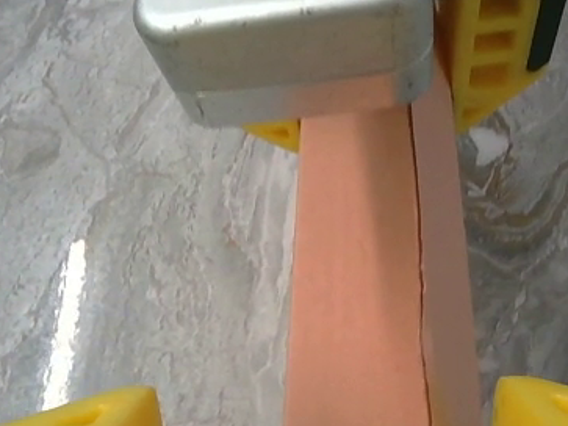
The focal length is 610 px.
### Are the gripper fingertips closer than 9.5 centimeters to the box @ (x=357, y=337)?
yes

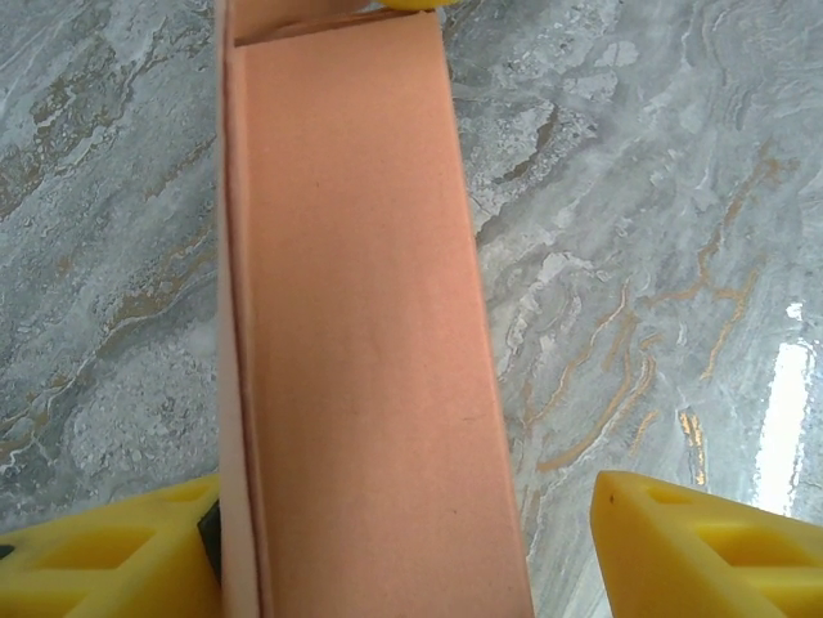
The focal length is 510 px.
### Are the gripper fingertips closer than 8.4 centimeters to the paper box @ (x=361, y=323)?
yes

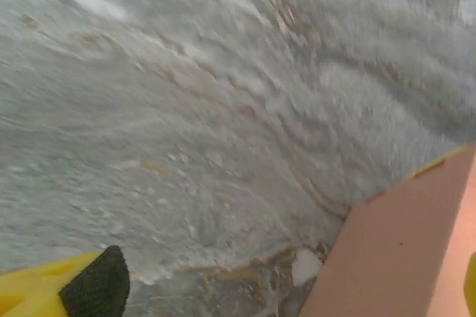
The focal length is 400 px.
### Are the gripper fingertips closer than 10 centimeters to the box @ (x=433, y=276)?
yes

